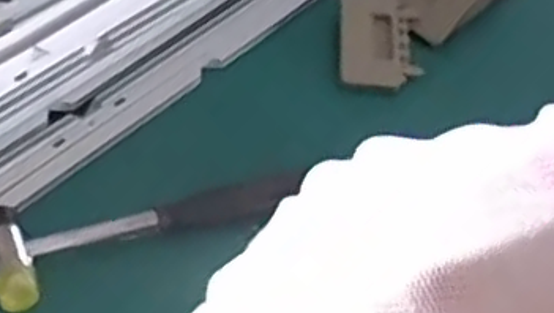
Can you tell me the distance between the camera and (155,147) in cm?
61.7

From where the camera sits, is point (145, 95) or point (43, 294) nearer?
point (43, 294)

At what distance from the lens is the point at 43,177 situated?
54.8 centimetres

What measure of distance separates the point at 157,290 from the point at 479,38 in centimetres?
31.8

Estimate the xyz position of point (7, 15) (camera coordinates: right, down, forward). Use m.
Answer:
(-0.167, -0.088, 0.538)

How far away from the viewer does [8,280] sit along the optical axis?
482 millimetres

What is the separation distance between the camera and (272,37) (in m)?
0.632

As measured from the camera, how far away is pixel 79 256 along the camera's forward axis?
49.5 cm

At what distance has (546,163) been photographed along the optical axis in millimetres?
184

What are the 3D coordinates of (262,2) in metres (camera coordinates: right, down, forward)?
(-0.012, -0.124, 0.723)

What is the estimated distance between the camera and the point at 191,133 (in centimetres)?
62.5

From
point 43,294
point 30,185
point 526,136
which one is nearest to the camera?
point 526,136

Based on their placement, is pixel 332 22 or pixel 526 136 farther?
pixel 332 22

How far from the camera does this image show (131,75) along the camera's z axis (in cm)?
61.1

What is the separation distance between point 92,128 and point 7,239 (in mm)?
108

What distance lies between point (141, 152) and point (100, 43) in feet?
0.265

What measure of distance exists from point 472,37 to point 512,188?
0.511 m

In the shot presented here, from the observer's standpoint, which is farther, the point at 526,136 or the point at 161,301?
the point at 161,301

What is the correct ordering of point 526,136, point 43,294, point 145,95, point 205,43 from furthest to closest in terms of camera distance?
1. point 205,43
2. point 145,95
3. point 43,294
4. point 526,136

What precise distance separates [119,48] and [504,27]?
0.936 feet

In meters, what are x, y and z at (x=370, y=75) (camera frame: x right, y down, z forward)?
(0.065, -0.057, 0.637)

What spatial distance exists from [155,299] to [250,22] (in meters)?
0.282

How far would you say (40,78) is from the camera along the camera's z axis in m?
0.559
